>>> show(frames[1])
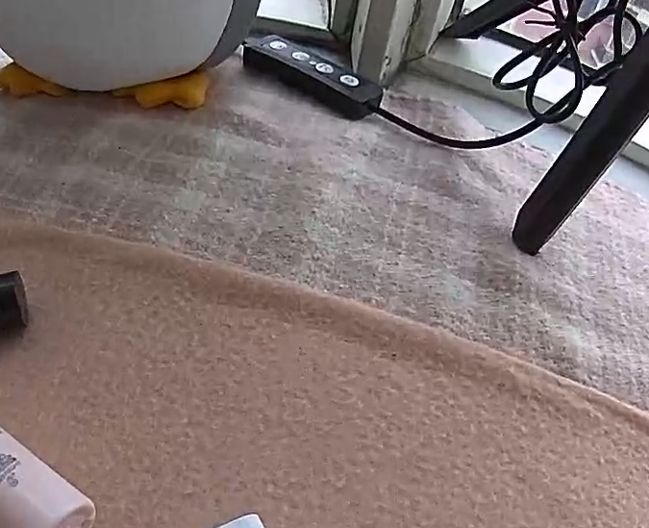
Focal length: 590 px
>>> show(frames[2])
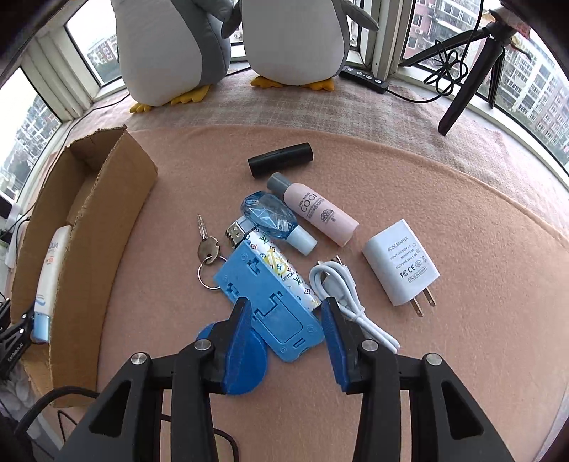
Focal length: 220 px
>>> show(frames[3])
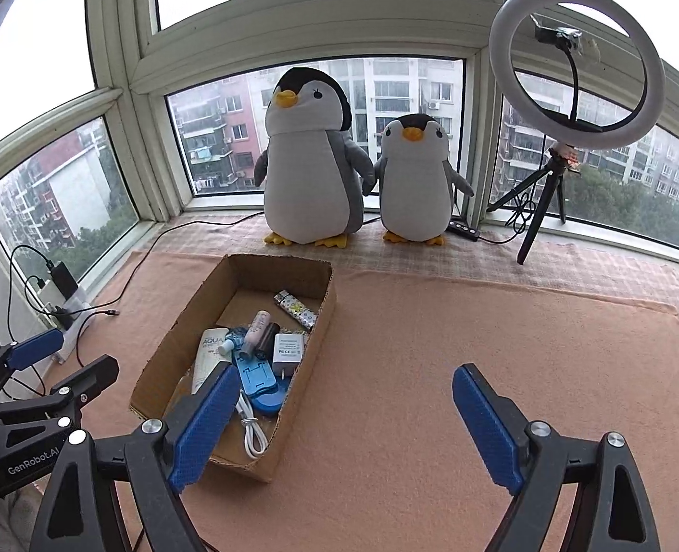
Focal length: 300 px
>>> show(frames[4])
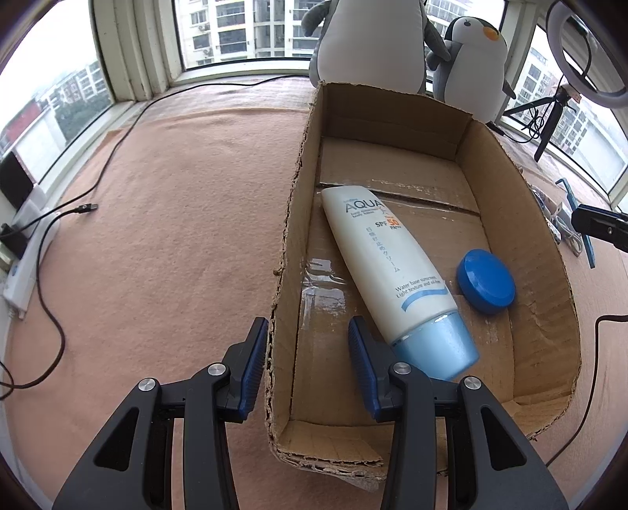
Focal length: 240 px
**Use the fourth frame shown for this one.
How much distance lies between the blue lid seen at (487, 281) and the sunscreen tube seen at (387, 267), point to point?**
8.1 cm.

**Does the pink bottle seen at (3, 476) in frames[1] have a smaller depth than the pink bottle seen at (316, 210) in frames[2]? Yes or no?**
Yes.

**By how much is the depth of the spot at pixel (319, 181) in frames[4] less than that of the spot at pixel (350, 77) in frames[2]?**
3.7 cm.

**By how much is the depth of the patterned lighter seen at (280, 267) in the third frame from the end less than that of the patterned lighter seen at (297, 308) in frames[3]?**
24.0 cm.

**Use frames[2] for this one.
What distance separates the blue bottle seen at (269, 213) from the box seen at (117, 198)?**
12.6 cm.

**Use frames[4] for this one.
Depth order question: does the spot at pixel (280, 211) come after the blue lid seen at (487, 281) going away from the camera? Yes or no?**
Yes.

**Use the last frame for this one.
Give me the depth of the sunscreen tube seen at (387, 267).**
11.5 cm.

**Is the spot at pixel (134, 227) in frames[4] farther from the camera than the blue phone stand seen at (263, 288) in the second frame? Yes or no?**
Yes.

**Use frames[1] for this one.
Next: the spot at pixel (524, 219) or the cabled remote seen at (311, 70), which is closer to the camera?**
The spot at pixel (524, 219).

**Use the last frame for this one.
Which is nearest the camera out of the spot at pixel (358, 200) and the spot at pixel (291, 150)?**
The spot at pixel (358, 200).

